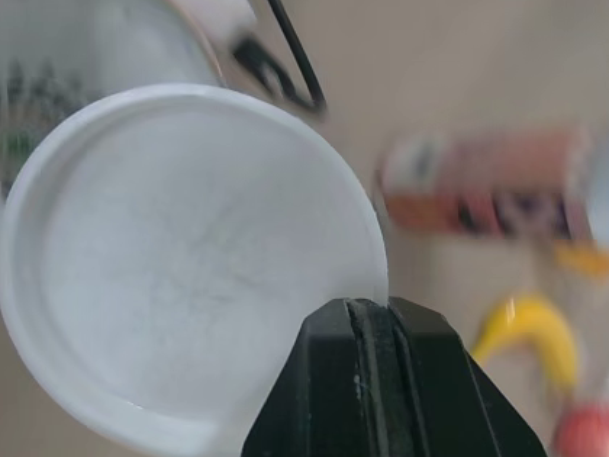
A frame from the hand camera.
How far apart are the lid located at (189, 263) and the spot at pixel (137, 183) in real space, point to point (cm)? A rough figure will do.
2
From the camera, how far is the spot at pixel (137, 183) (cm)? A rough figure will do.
11
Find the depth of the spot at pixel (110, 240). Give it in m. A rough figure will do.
0.11
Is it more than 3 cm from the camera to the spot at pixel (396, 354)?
yep
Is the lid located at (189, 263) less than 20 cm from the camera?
yep
